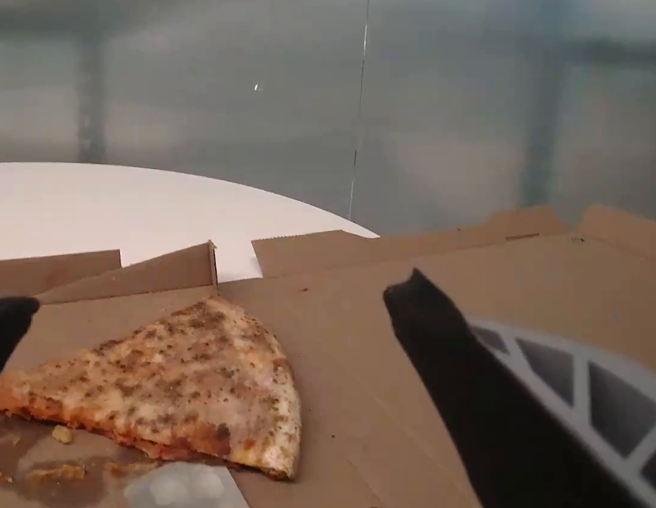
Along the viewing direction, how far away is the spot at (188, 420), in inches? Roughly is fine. Maybe 13 inches.
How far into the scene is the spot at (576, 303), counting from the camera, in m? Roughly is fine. 0.55 meters or so.
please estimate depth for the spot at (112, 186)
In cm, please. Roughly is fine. It's roughly 75 centimeters from the lens.
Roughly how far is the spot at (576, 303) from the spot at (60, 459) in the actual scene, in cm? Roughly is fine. 44 centimeters or so.
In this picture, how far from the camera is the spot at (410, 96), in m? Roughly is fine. Around 0.92 meters.
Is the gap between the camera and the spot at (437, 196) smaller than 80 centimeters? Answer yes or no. No.
